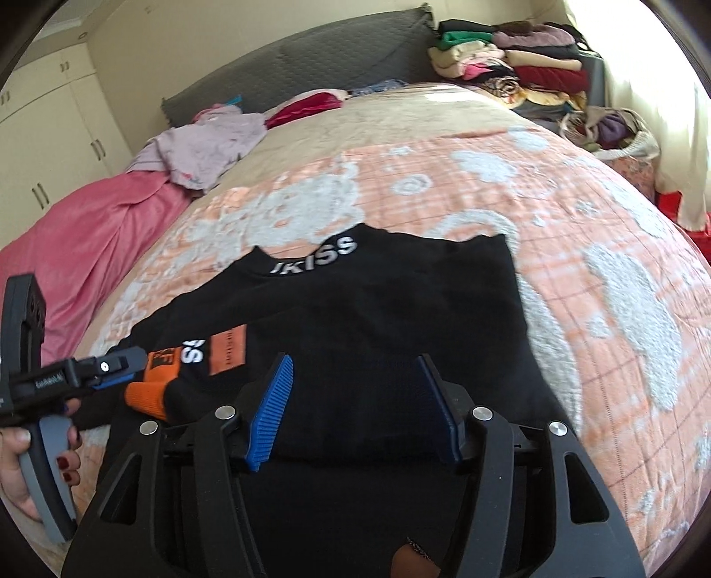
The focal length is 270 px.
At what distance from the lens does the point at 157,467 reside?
4.7cm

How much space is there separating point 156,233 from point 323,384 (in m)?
0.709

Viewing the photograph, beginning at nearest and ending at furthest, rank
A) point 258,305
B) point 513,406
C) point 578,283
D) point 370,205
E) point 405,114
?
1. point 513,406
2. point 578,283
3. point 258,305
4. point 370,205
5. point 405,114

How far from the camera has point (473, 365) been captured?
158 mm

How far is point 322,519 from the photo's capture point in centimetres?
11.6

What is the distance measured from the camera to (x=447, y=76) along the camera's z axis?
1.193 meters

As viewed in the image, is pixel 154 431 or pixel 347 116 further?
pixel 347 116

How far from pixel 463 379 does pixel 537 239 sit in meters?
0.177

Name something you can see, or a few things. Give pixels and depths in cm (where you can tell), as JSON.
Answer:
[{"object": "cuff", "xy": [147, 395], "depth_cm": 18.3}, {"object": "grey headboard", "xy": [310, 66], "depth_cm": 137.6}, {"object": "orange-and-white blanket", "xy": [444, 177], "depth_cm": 36.1}, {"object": "pink blanket", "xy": [89, 235]}, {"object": "full bag", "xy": [617, 129]}]

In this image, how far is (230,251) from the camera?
0.372 meters

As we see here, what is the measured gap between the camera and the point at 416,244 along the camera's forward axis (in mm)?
254

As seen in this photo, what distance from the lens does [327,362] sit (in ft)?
0.644

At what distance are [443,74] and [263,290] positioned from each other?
5.910 feet

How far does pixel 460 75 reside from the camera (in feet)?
3.449

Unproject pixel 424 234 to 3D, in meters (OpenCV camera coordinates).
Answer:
(0.076, -0.061, 0.281)

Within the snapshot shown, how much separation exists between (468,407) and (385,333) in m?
0.123

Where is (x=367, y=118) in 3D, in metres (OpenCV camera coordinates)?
(0.047, -0.574, 0.779)

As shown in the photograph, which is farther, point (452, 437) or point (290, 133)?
point (290, 133)
